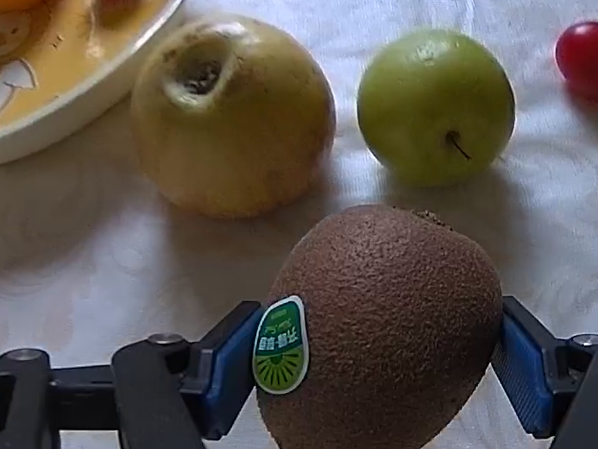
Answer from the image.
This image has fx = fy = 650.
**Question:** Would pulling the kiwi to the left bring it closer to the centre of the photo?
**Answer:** Yes

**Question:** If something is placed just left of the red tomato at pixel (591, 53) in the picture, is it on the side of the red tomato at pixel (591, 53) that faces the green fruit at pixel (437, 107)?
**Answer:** Yes

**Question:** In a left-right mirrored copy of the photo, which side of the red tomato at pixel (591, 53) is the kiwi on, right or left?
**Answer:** Right

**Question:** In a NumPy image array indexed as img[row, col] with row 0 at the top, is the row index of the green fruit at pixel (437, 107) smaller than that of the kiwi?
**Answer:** Yes

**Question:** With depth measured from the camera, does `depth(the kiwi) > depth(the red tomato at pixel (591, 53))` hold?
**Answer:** No

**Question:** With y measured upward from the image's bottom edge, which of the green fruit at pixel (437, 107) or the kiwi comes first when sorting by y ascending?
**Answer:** The kiwi

